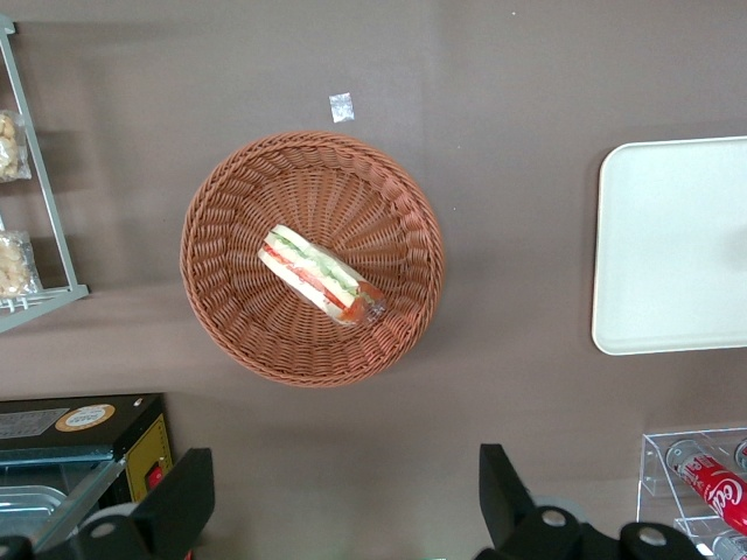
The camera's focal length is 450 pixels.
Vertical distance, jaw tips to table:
41.1cm
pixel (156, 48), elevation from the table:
0.0cm
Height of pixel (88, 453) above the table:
13.3cm
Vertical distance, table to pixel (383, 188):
2.5cm
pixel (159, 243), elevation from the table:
0.0cm
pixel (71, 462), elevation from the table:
13.3cm
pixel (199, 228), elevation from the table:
5.1cm
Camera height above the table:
55.7cm
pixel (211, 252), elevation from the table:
3.3cm
